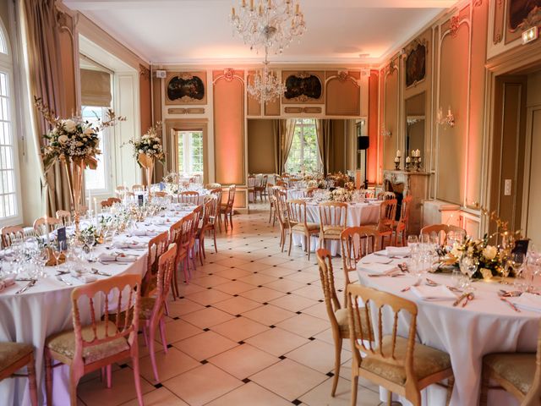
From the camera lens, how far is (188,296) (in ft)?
17.6

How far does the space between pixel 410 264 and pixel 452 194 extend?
445 cm

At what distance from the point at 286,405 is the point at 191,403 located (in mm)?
681

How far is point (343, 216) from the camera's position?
23.5ft

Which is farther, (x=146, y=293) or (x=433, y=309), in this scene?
(x=146, y=293)

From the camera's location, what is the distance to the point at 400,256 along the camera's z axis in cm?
370

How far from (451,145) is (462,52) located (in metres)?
1.51

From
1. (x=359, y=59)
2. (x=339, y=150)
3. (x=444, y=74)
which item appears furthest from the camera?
(x=339, y=150)

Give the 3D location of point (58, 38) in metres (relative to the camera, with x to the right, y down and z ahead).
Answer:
(-3.22, -2.50, 6.46)

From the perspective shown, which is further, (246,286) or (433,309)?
(246,286)

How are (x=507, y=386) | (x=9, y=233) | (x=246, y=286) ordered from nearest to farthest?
1. (x=507, y=386)
2. (x=9, y=233)
3. (x=246, y=286)

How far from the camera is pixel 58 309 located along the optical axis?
9.51 feet

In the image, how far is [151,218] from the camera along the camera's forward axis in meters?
5.97

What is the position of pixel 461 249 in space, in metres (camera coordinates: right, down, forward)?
(1.43, 0.35, 3.18)

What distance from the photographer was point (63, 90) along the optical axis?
653cm

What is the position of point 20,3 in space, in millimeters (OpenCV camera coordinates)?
(-3253, -2593, 5527)

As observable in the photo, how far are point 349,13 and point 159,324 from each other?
6708 millimetres

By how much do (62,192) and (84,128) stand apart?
241 cm

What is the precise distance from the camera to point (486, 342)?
2.48 metres

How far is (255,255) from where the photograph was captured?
24.8 ft

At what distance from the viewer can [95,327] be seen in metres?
2.74

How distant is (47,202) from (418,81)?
287 inches
